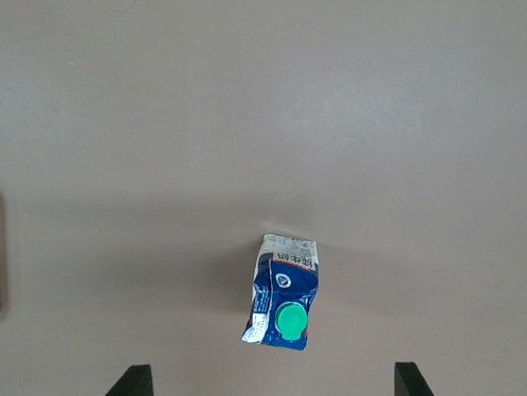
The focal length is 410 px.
What's the distance from the claw tips to the green cap seen at <290, 317>? Measure in mm. Don't use digits. Answer: Two hundred forty-six millimetres
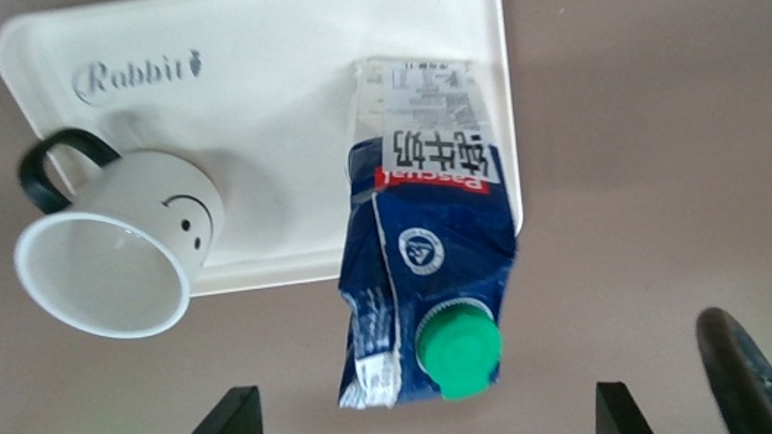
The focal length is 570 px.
What's the distance from the claw tips to the tray seen at <230, 76>? Measure in mm. Don't use digits. Answer: Two hundred seventy-five millimetres
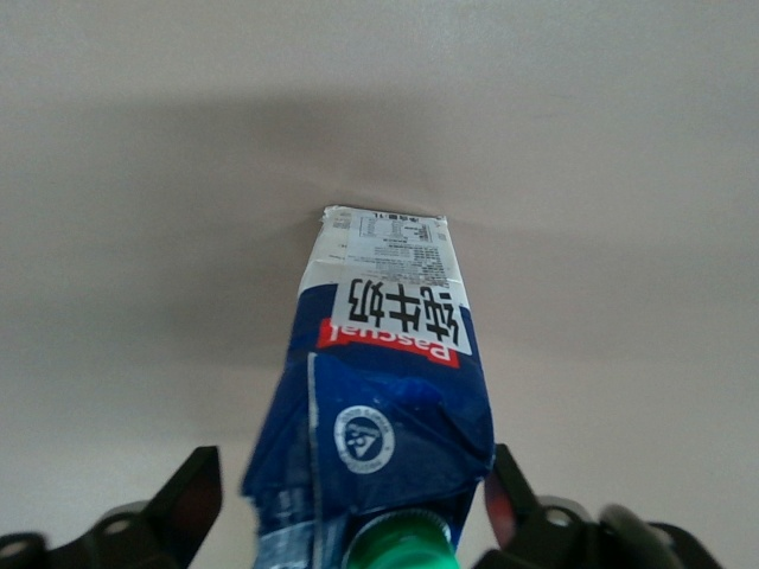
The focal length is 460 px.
What's the distance from the claw tips to the green cap seen at <407, 538>? Measure in mm. Don't use digits. Answer: Forty-nine millimetres
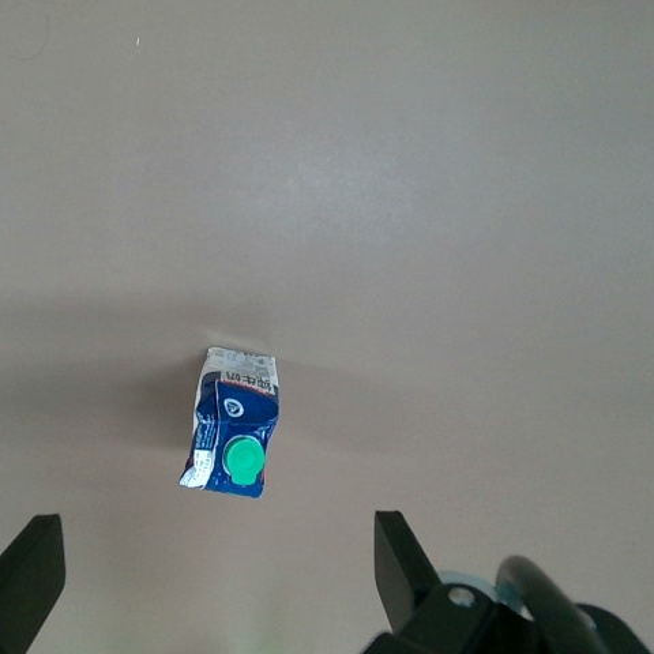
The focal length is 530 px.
What's the distance from the claw tips to the green cap seen at <243, 455>? Measure in mm. Don't use digits. Answer: Two hundred forty-seven millimetres
